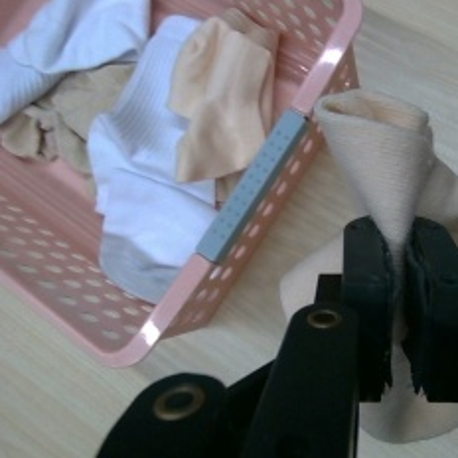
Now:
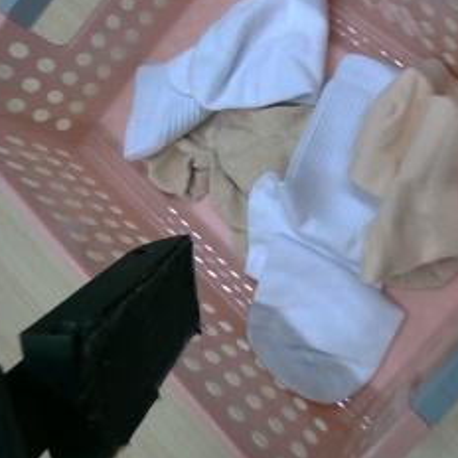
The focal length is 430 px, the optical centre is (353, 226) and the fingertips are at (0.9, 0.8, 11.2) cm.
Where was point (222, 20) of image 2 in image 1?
out of view
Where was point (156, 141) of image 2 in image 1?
[2, 108]
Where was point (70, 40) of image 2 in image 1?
out of view
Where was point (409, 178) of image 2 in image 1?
[211, 99]
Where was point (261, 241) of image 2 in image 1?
[105, 180]
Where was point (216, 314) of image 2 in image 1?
[70, 249]
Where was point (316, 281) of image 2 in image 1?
[156, 205]
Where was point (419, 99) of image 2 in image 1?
[220, 39]
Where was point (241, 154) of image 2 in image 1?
[80, 108]
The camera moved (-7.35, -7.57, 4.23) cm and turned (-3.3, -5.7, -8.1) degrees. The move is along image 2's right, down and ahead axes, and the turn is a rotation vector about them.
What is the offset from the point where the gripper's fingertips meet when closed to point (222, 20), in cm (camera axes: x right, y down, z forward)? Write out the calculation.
In image 1: out of view, so can't triangulate
Estimated depth ≈ 26.0 cm
Right of the camera = (x - centre x) * depth / focal length = (222 - 353) * 26.0 / 430 = -7.9 cm
Down from the camera = (y - centre y) * depth / focal length = (20 - 226) * 26.0 / 430 = -12.5 cm
From the fingertips = (right, down, depth) - fingertips = (-7.9, -12.5, 26.0) - (0.9, 0.8, 11.2) = (-8.8, -13.3, 14.8) cm
Between the fingers? no
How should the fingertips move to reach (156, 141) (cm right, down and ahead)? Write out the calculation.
In image 1: (2, 108)
Lens distortion: small
With the camera's turn undone = (2, 108) rotated by (3.3, 5.7, 8.1) degrees = (82, 47)
Shift in y = 47 - 141 = -94 px
Pixels from centre = 47 - 226 = -179 px
Depth = (focal length * move down - pixels from centre * move ahead) / shift = (430 * (-7.57) - (-179) * 4.23) / (-94) = (-3255.1 - (-757.17)) / (-94) = -2497.93 / (-94) = 26.6 cm
Right of the camera = (x - centre x) * depth / focal length = (156 - 353) * 26.6 / 430 = -12.2 cm
Down from the camera = (y - centre y) * depth / focal length = (141 - 226) * 26.6 / 430 = -5.3 cm
From the fingertips = (right, down, depth) - fingertips = (-12.2, -5.3, 26.6) - (0.9, 0.8, 11.2) = (-13.1, -6.1, 15.4) cm
Between the fingers? no
